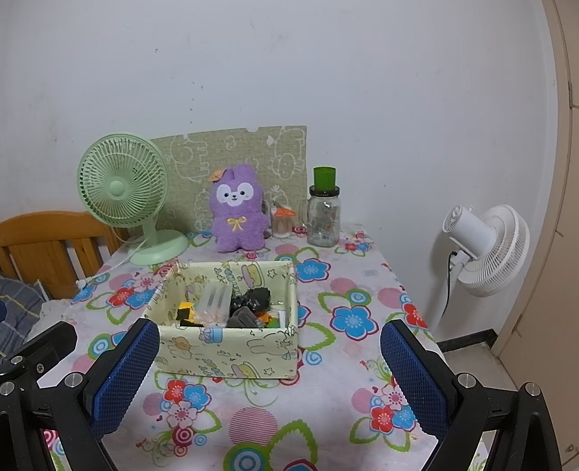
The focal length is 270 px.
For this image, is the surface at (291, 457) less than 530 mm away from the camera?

yes

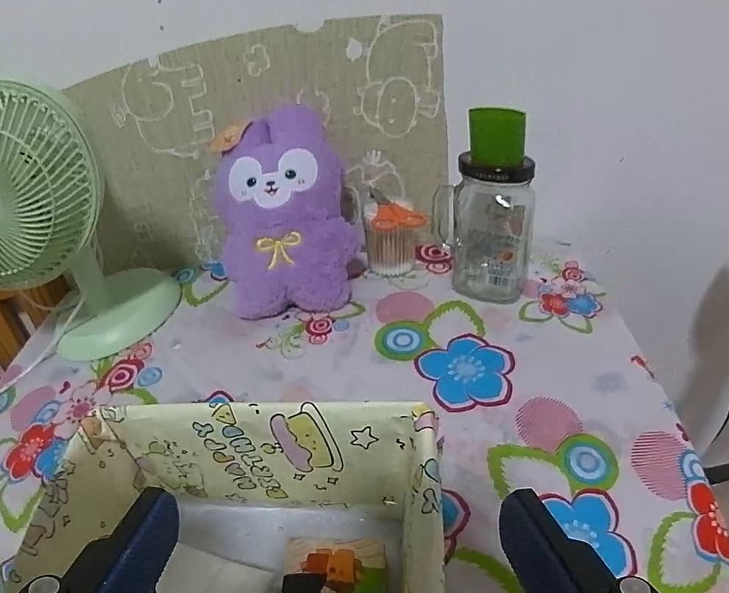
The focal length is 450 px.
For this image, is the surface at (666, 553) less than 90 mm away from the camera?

no

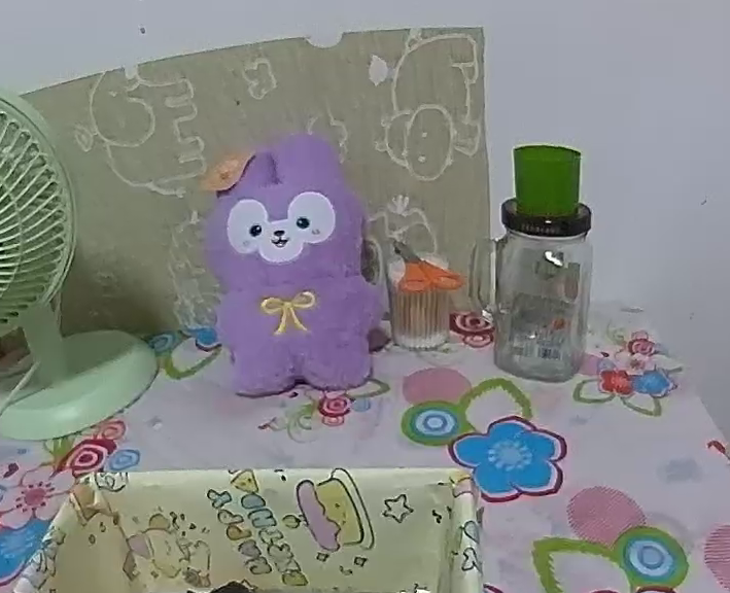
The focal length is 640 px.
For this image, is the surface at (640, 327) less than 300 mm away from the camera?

no

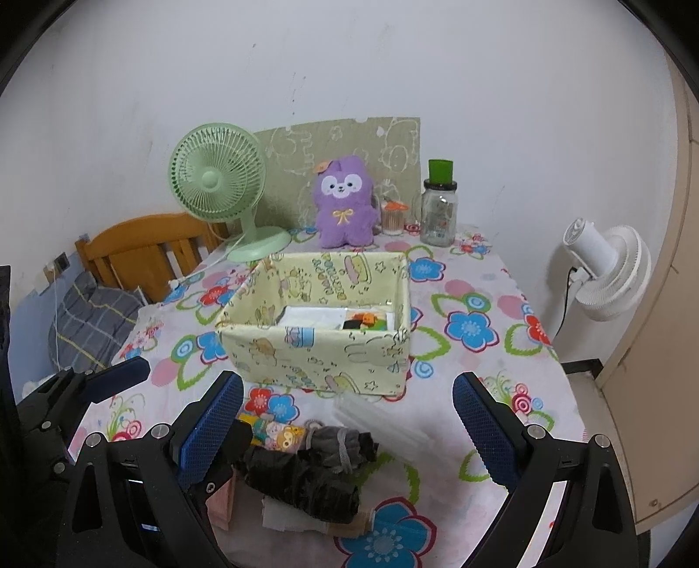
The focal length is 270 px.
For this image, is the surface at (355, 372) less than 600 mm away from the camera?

yes

